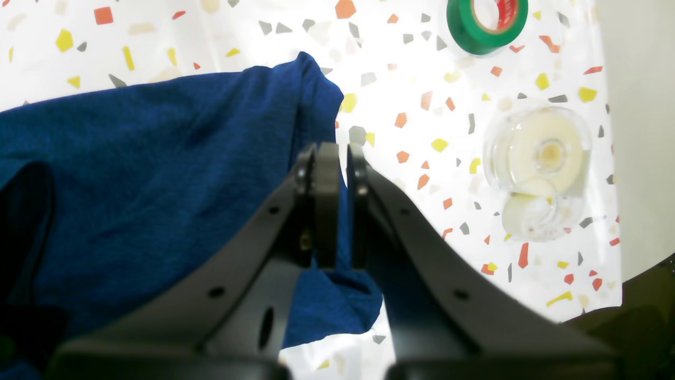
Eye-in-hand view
the point at x=375, y=100 observed depth (centimeters): 19.8
depth to the green tape roll seen at x=488, y=21 (centimeters): 20.8
camera-to-t-shirt seen at x=158, y=174 distance (centimeters): 16.6
lens-to-point at x=115, y=142 distance (centimeters): 16.2
